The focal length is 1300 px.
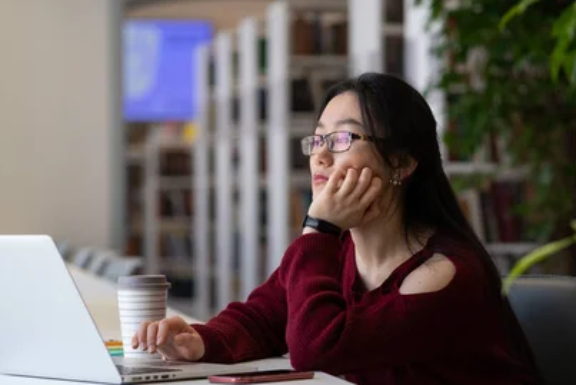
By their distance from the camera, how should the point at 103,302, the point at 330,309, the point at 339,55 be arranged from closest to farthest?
1. the point at 330,309
2. the point at 103,302
3. the point at 339,55

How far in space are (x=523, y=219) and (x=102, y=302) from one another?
10.7 feet

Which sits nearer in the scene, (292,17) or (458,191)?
(458,191)

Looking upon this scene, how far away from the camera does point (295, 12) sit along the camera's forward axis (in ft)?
28.1

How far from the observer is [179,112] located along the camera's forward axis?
52.1ft

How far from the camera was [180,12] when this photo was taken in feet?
55.3

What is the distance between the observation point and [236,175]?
10159 mm

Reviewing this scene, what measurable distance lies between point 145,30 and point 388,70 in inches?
365

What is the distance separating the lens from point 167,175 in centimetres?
1290

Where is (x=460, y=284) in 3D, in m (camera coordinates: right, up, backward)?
(0.27, -0.14, -2.05)

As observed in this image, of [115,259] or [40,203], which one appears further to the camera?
[40,203]

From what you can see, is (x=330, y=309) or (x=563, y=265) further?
(x=563, y=265)

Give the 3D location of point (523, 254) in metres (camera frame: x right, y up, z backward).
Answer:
(1.14, -0.30, -6.28)

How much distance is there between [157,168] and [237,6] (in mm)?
4303

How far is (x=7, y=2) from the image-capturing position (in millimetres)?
7813

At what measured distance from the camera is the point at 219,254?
10.6m

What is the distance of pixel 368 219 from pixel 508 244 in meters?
4.19

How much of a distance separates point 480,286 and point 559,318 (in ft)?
0.65

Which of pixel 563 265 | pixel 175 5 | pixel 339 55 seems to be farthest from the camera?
pixel 175 5

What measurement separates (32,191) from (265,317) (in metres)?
5.65

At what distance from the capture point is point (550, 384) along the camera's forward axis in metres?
2.19

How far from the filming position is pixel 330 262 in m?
2.21

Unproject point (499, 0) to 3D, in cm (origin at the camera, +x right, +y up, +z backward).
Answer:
(85, 77, -525)
